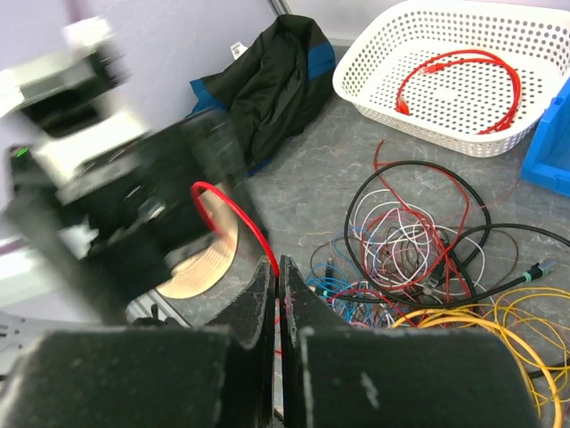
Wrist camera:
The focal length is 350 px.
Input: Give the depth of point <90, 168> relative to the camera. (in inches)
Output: 8.3
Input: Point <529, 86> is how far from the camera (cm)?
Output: 55.2
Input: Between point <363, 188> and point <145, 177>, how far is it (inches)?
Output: 18.2
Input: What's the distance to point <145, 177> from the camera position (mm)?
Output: 218
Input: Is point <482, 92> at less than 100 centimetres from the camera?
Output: Yes.
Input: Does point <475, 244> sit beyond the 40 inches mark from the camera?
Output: No.
